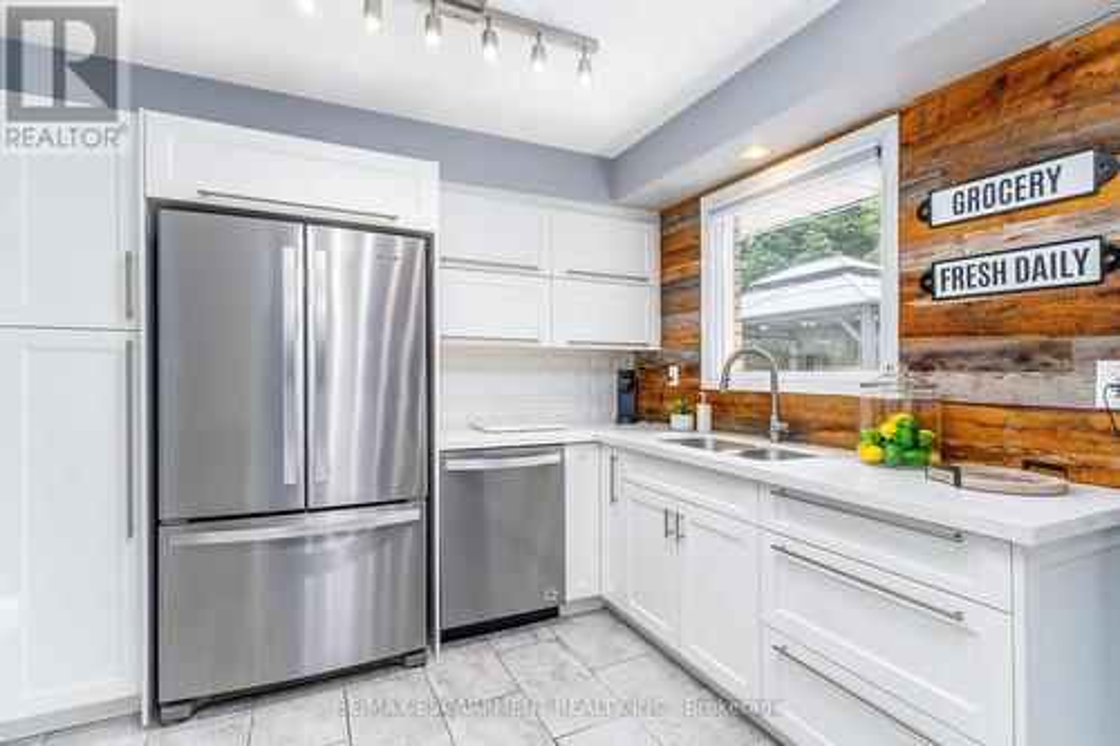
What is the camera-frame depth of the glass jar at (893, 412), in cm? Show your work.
Edges: (898, 368), (898, 467)
Physical size parallel to the image plane ≈ 34.1 cm
Size in the image = 467 - 368 = 99 px
Focal length ≈ 540 px
Depth = focal length · physical size / size in the image = 540 · 34.1 / 99 = 186.0 cm
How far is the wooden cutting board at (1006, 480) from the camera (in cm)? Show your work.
Edges: (925, 472), (1070, 487)
Physical size parallel to the image plane ≈ 39.7 cm
Size in the image = √((1070 - 925)² + (487 - 472)²) = 146 px
Depth = focal length · physical size / size in the image = 540 · 39.7 / 146 = 146.8 cm
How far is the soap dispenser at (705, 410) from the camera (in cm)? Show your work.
Edges: (704, 392), (704, 434)
Physical size parallel to the image plane ≈ 22.3 cm
Size in the image = 434 - 392 = 42 px
Depth = focal length · physical size / size in the image = 540 · 22.3 / 42 = 286.7 cm
